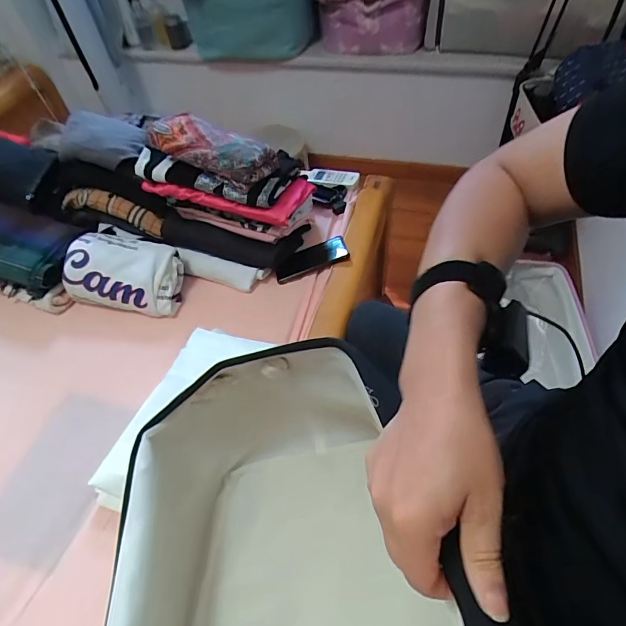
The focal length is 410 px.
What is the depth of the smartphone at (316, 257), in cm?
89.8
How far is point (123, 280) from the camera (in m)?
0.831
